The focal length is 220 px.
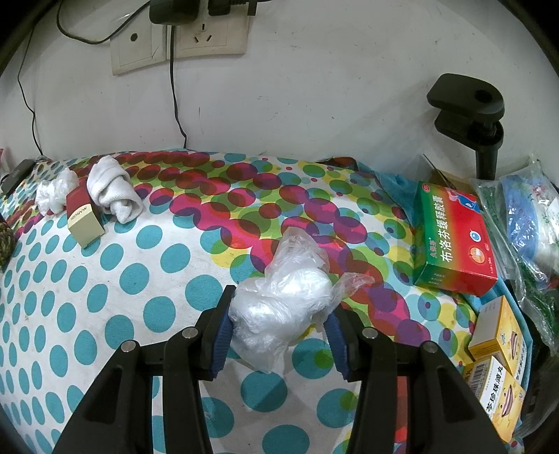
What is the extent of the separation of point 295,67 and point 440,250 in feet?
0.659

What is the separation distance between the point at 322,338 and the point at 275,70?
22.5 centimetres

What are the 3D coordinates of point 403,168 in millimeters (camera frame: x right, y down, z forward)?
(156, -86, 226)

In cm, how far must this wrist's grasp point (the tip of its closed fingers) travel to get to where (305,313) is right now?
3.6

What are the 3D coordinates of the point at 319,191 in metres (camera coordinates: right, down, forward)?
(0.038, -0.043, 0.198)

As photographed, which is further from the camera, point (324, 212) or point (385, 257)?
point (324, 212)

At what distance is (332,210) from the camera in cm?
18.2

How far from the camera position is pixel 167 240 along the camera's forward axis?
0.478 ft

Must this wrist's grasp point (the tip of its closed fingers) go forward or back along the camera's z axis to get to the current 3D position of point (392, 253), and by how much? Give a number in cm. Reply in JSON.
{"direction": "forward", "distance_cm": 3.0}

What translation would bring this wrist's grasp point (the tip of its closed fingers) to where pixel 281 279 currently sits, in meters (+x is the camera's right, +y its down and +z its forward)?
(0.000, -0.015, -0.024)

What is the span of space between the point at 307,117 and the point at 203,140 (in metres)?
0.122

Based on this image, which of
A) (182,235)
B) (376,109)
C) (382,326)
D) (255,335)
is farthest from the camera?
(376,109)

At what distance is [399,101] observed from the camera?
6.50 inches

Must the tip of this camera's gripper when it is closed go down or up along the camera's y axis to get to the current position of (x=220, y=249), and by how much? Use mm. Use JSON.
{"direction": "up", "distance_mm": 28}

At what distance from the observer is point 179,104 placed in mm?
187

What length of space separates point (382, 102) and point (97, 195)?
27.9 centimetres

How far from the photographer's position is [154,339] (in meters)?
0.100

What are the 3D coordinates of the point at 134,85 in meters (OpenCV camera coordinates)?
(-0.168, -0.178, 0.160)

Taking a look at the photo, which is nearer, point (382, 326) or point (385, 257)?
point (382, 326)

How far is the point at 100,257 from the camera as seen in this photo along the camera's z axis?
0.419 ft

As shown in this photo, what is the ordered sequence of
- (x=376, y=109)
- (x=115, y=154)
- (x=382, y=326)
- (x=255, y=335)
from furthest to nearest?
(x=115, y=154) → (x=376, y=109) → (x=382, y=326) → (x=255, y=335)

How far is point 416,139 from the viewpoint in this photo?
0.635 ft

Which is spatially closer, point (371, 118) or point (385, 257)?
point (385, 257)

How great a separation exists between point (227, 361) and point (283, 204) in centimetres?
12.9

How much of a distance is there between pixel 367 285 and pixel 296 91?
0.187 metres

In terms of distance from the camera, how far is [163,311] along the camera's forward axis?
0.369 ft

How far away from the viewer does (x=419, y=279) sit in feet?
0.434
